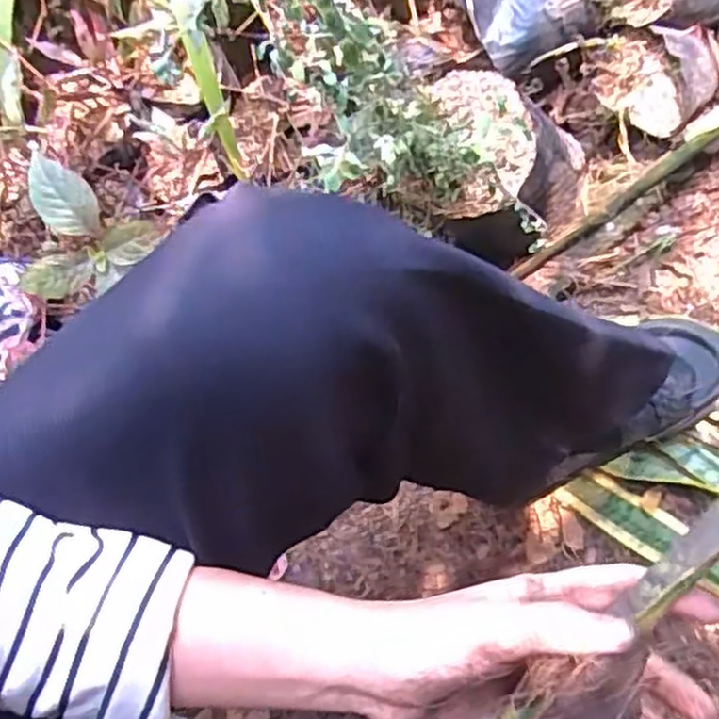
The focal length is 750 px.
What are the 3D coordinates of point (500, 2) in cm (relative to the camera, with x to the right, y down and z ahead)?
(13.8, -34.3, 68.7)

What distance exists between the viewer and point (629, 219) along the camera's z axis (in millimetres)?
694

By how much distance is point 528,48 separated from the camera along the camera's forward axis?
695mm

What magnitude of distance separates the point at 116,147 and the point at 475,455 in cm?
52.2

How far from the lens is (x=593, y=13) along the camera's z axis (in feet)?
2.194

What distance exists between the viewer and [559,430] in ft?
1.819

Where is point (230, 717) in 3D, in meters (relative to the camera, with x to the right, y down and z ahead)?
(-0.117, 0.335, 0.737)

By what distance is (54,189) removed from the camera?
1.469 ft

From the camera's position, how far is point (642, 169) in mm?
670

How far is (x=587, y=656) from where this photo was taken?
0.273 meters

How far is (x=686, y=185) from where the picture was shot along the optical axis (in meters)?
0.687

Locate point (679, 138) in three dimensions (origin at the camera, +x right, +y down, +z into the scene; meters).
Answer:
(0.289, -0.200, 0.640)

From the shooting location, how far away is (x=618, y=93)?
0.657 m
